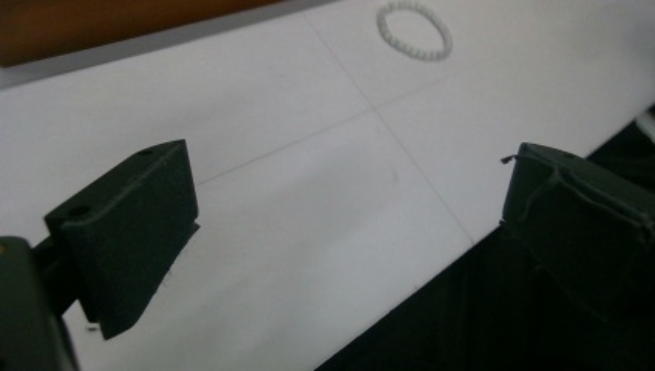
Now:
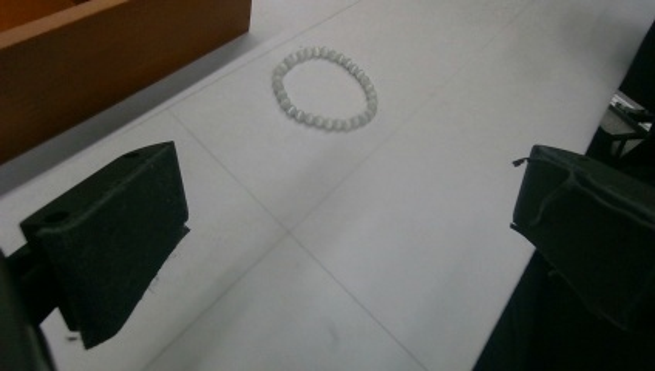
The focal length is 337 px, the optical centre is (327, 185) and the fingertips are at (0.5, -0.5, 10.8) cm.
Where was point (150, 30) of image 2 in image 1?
out of view
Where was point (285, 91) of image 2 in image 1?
[385, 22]
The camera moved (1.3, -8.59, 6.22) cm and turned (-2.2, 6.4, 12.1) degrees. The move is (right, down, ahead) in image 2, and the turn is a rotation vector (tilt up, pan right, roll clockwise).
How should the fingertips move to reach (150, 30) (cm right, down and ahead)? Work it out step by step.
In image 1: out of view, so can't triangulate
Estimated depth ≈ 15.5 cm
Right of the camera = (x - centre x) * depth / focal length = (150 - 327) * 15.5 / 337 = -8.1 cm
Down from the camera = (y - centre y) * depth / focal length = (30 - 185) * 15.5 / 337 = -7.1 cm
Offset = (right, down, depth) - fingertips = (-8.1, -7.1, 15.5) - (0.5, -0.5, 10.8) = (-8.6, -6.6, 4.7) cm
Between the fingers? no
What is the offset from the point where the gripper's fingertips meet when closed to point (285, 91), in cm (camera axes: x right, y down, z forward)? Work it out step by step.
In image 1: (385, 22)
Lens distortion: small
Without the rotation = (385, 22) rotated by (2.2, -6.4, -12.1) degrees = (311, 2)
Shift in y = 2 - 91 = -89 px
Pixels from centre = 2 - 185 = -183 px
Depth = (focal length * move down - pixels from centre * move ahead) / shift = (337 * (-8.59) - (-183) * 6.22) / (-89) = (-2894.83 - (-1138.26)) / (-89) = -1756.57 / (-89) = 19.7 cm
Right of the camera = (x - centre x) * depth / focal length = (285 - 327) * 19.7 / 337 = -2.5 cm
Down from the camera = (y - centre y) * depth / focal length = (91 - 185) * 19.7 / 337 = -5.5 cm
Offset = (right, down, depth) - fingertips = (-2.5, -5.5, 19.7) - (0.5, -0.5, 10.8) = (-3.0, -5.0, 8.9) cm
Between the fingers? no
